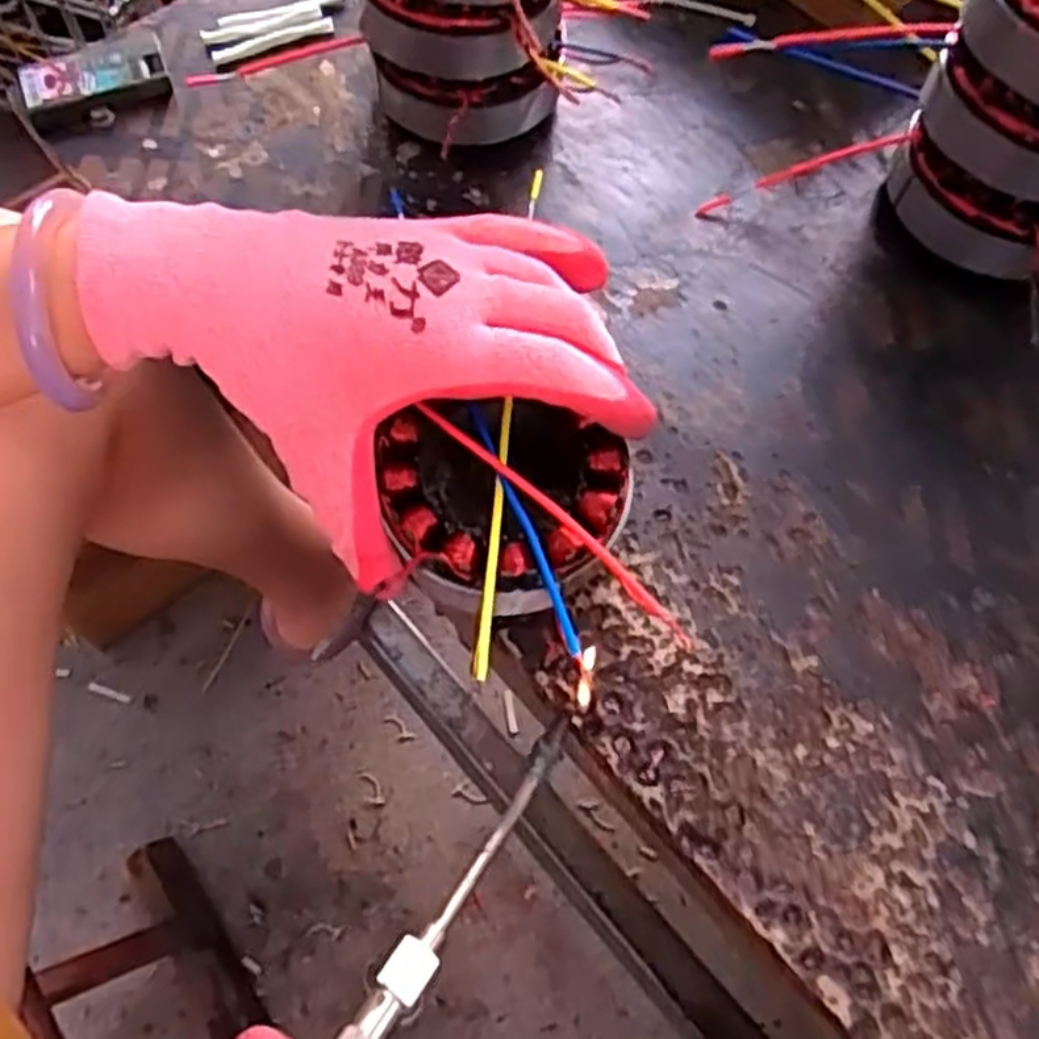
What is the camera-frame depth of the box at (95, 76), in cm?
44.4
